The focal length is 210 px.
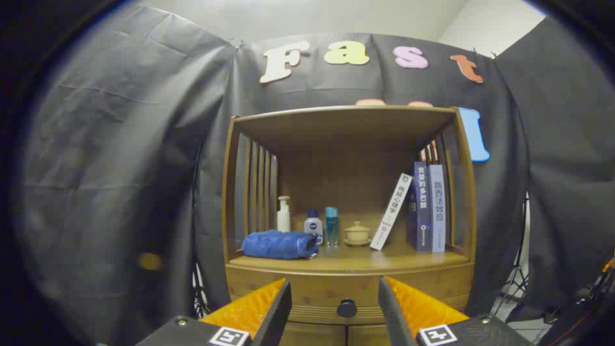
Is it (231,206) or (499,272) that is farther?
(499,272)

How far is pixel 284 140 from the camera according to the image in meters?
0.665

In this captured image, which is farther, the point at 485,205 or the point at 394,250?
the point at 485,205

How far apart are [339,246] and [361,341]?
0.351 metres

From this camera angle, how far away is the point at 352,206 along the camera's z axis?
0.737 metres

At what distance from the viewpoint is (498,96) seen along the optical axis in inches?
30.00

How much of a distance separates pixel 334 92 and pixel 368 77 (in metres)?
0.199

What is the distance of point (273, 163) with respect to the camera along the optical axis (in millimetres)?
815

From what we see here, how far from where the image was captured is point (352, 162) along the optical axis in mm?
776

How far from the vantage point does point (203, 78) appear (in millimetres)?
837

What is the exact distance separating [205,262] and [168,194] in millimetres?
352

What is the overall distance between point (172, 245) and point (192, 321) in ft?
2.726

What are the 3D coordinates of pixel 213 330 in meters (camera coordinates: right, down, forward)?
(-0.043, 0.071, 0.057)

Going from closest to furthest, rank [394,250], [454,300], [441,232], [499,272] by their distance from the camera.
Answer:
[454,300] < [441,232] < [394,250] < [499,272]

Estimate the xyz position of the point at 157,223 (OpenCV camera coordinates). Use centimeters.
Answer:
(-59.6, 19.1, 65.0)

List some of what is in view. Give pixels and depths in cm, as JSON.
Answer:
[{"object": "leaning white book", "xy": [391, 211], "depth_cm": 53.7}, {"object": "dark round knob", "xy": [346, 308], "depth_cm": 29.8}, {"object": "white pump bottle", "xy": [284, 215], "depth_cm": 68.6}, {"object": "worktop", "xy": [359, 260], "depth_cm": 42.6}, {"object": "folded blue towel", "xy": [279, 244], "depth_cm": 45.8}, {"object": "lidded cup", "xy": [357, 233], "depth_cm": 60.4}]

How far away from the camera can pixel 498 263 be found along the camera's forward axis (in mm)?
628

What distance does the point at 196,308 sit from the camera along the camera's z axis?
624 millimetres
